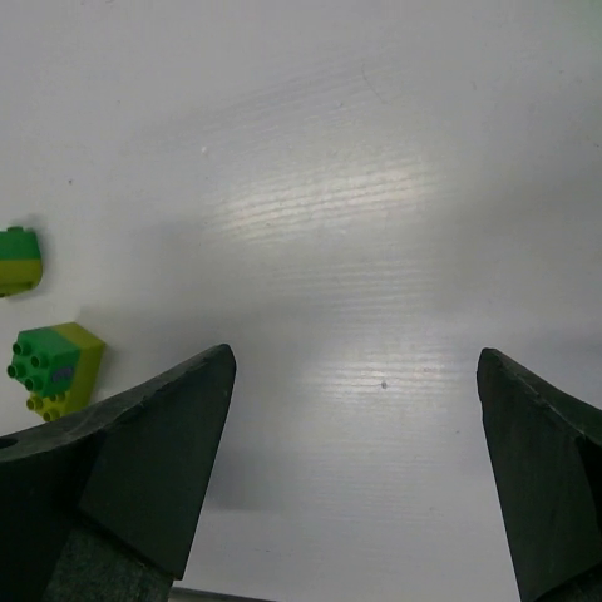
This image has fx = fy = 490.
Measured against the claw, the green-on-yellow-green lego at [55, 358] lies left.
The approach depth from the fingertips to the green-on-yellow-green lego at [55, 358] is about 78 mm.
